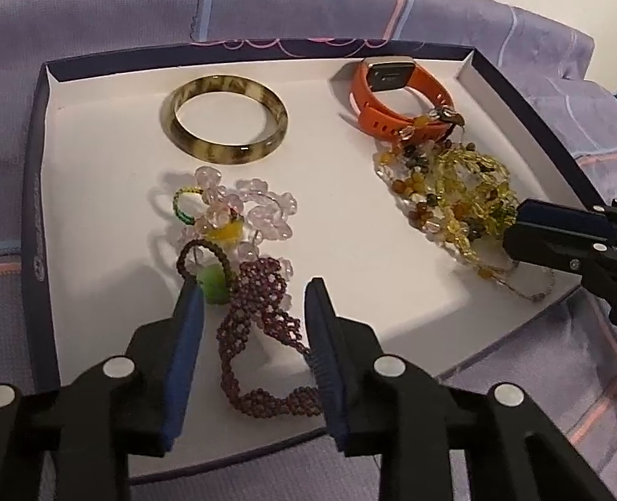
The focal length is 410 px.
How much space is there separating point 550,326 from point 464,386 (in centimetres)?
7.0

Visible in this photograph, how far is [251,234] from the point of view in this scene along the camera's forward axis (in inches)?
6.39

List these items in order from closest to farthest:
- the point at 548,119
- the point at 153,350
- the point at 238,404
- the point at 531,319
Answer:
the point at 153,350 < the point at 238,404 < the point at 531,319 < the point at 548,119

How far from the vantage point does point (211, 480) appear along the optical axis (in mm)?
117

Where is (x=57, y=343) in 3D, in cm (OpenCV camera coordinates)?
(-8.7, 3.7, 12.1)

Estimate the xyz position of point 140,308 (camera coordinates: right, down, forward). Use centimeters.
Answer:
(-6.1, 2.3, 13.8)

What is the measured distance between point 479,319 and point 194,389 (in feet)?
0.417

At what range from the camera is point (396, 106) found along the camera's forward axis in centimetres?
24.3

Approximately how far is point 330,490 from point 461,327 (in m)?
0.090

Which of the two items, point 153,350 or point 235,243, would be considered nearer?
point 153,350

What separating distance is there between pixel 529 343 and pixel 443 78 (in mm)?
203

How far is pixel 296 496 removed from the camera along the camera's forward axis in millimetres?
121

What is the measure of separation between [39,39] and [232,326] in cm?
22.3

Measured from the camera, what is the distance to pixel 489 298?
18.4 cm

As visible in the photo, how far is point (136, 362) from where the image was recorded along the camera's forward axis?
0.079m

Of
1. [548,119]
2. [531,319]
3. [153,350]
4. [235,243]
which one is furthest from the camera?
[548,119]

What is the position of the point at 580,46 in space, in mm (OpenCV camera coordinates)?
(418, -273, 442)

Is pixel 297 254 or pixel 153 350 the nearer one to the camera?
pixel 153 350

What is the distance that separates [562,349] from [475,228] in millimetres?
85

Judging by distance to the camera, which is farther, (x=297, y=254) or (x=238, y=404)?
(x=297, y=254)

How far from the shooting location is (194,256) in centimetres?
14.2

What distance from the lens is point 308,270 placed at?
16.6 centimetres

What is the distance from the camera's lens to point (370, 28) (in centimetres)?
29.7
